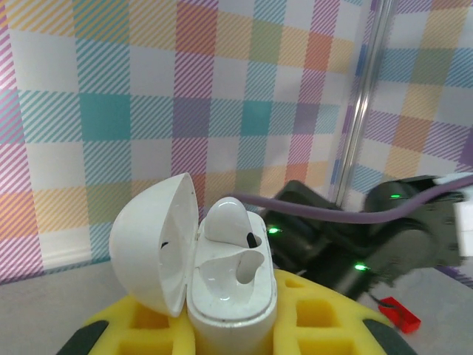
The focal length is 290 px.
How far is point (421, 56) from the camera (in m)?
0.763
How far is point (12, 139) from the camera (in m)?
0.481
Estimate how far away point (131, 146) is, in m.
0.589
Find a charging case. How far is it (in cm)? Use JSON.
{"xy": [166, 264], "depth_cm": 5.9}
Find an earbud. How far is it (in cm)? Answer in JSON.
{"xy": [227, 225], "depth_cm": 7.9}
